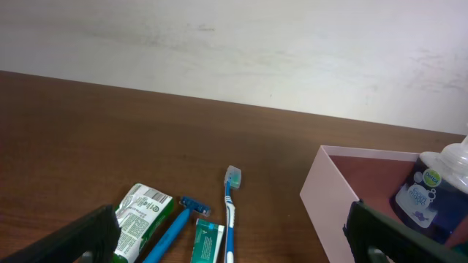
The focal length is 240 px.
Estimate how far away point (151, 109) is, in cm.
52.3
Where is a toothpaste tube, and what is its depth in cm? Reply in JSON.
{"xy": [210, 231], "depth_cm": 27.1}
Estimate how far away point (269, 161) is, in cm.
42.9
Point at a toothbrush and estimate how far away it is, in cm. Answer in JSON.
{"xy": [232, 174], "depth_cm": 36.0}
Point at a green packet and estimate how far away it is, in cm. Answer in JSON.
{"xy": [143, 210], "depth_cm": 25.4}
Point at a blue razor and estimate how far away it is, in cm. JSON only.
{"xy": [192, 204], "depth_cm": 30.1}
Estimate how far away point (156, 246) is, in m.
0.242
